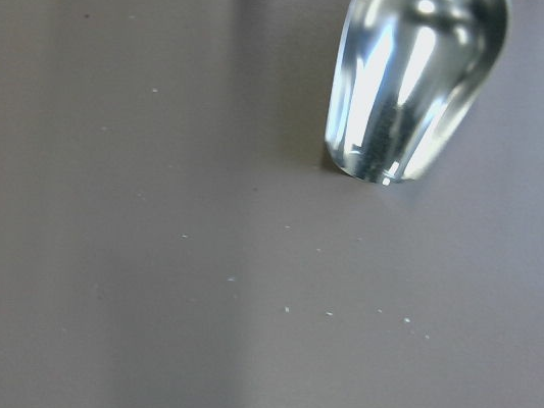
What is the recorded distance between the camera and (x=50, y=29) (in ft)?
1.077

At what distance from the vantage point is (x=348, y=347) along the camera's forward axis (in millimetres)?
326

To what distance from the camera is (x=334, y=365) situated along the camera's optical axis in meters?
0.325

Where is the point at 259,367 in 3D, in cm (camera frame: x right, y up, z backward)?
(-0.8, -11.3, -32.5)

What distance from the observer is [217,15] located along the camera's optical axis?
32.9 cm

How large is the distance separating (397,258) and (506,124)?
0.122m

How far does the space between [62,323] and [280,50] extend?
24.1cm

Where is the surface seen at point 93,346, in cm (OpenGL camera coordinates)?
(-12.2, -9.7, -32.6)

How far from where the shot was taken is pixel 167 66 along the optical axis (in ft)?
1.077

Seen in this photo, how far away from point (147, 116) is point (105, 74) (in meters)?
0.041

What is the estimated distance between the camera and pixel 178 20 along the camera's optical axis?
1.078ft

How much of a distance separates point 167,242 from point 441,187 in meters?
0.194

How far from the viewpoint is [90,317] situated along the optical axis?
326mm

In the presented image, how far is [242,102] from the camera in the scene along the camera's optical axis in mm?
328

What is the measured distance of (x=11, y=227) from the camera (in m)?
0.326

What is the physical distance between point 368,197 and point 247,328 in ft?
0.407

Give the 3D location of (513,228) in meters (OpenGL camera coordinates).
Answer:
(0.170, -0.018, -0.326)

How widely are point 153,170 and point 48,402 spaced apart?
173 millimetres
